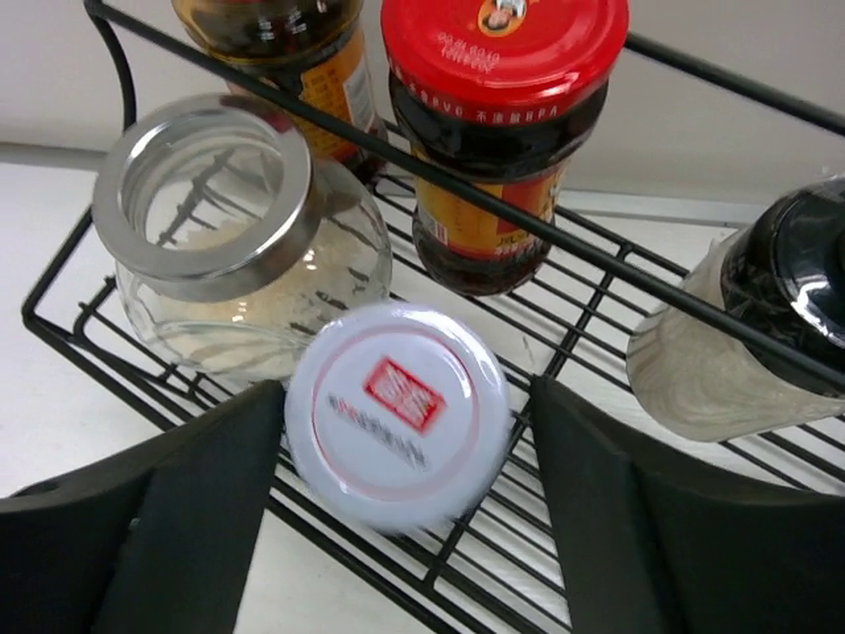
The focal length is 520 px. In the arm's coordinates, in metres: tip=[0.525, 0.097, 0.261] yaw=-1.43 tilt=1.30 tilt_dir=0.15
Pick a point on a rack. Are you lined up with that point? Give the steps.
Rack: pixel (482, 573)
Spot straight below the gripper: (406, 388)
Offset right in the image ≈ 0.030 m
Offset up in the image ≈ -0.054 m
Image right, in the arm's axes = (cos(yaw), sin(yaw)) = (cos(-1.43), sin(-1.43)) = (0.140, -0.990)
Image up, in the arm's axes = (-sin(yaw), cos(yaw)) = (0.990, 0.140)
Move = offset right × image right + offset up × image up = 0.030 × (0.140, -0.990) + (-0.054) × (0.990, 0.140) = (-0.049, -0.037) m
Target = tip + move = (0.525, 0.097) + (-0.049, -0.037) = (0.476, 0.060) m
Distance to move = √((-0.049)² + (-0.037)²) = 0.061 m
Lined up (within 0.02 m)? 0.061 ≥ 0.02, so no
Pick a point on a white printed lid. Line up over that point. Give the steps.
White printed lid: pixel (398, 412)
Spot straight below the gripper: (406, 388)
Offset right in the image ≈ -0.001 m
Offset up in the image ≈ -0.009 m
Image right, in the arm's axes = (cos(yaw), sin(yaw)) = (cos(-1.43), sin(-1.43)) = (0.140, -0.990)
Image up, in the arm's axes = (-sin(yaw), cos(yaw)) = (0.990, 0.140)
Move = offset right × image right + offset up × image up = -0.001 × (0.140, -0.990) + (-0.009) × (0.990, 0.140) = (-0.009, 0.000) m
Target = tip + move = (0.525, 0.097) + (-0.009, 0.000) = (0.516, 0.097) m
Distance to move = √((-0.009)² + 0.000²) = 0.009 m
Lined up already (within 0.02 m)? 0.009 < 0.02, so yes
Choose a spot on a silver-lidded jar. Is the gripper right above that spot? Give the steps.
Silver-lidded jar: pixel (244, 241)
Spot straight below the gripper: (406, 388)
Offset right in the image ≈ -0.046 m
Offset up in the image ≈ 0.040 m
Image right, in the arm's axes = (cos(yaw), sin(yaw)) = (cos(-1.43), sin(-1.43)) = (0.140, -0.990)
Image up, in the arm's axes = (-sin(yaw), cos(yaw)) = (0.990, 0.140)
Move = offset right × image right + offset up × image up = -0.046 × (0.140, -0.990) + 0.040 × (0.990, 0.140) = (0.033, 0.051) m
Target = tip + move = (0.525, 0.097) + (0.033, 0.051) = (0.558, 0.148) m
Distance to move = √(0.033² + 0.051²) = 0.061 m
Lined up (within 0.02 m)? 0.061 ≥ 0.02, so no
